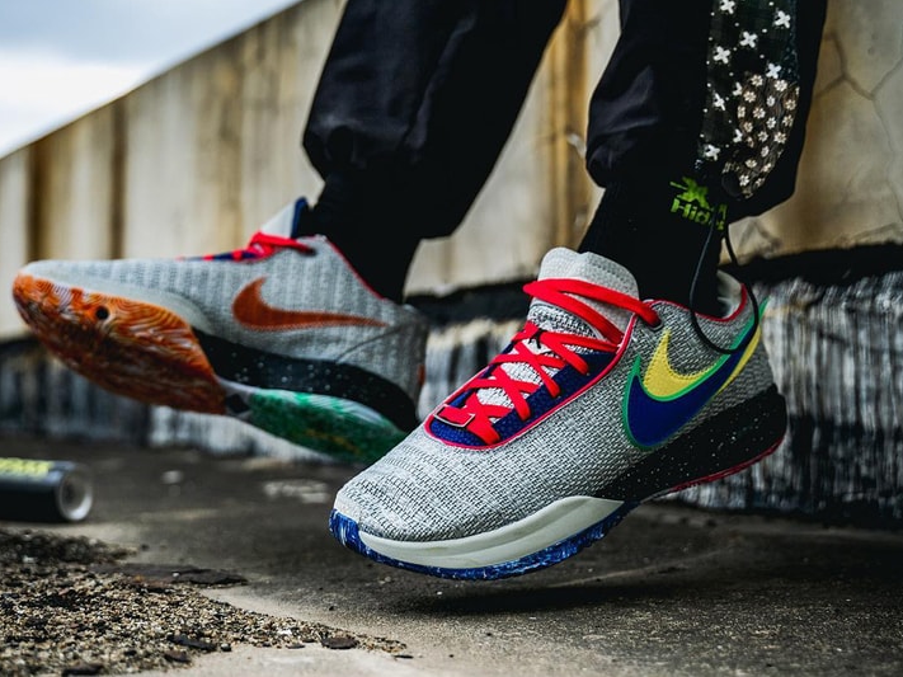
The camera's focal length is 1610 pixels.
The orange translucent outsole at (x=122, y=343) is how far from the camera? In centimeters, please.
The camera is 105cm from the orange translucent outsole at (x=122, y=343).
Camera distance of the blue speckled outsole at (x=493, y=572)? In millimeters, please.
I'd estimate 907mm.
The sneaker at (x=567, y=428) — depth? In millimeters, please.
924mm.
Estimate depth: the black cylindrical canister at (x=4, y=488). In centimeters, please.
That's 129cm.
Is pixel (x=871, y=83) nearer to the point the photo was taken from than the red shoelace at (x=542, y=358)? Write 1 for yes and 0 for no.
0
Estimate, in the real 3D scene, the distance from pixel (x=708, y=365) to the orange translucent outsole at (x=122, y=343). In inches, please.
It comes to 15in.
